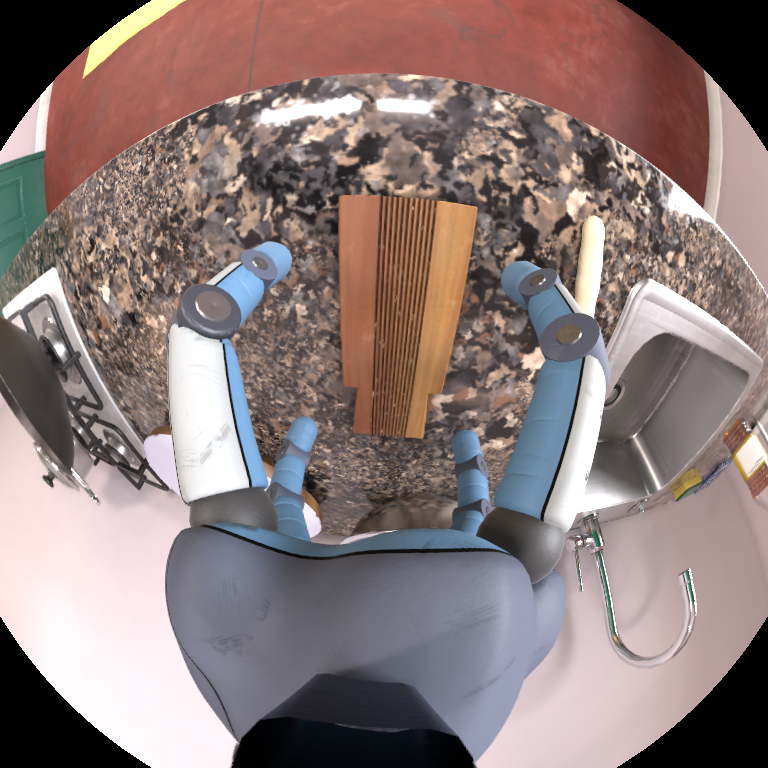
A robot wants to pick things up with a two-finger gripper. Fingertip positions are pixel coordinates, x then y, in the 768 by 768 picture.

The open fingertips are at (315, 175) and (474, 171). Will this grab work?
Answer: No

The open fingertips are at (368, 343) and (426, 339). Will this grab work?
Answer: No

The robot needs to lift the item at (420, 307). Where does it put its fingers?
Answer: [[332, 334], [459, 344]]

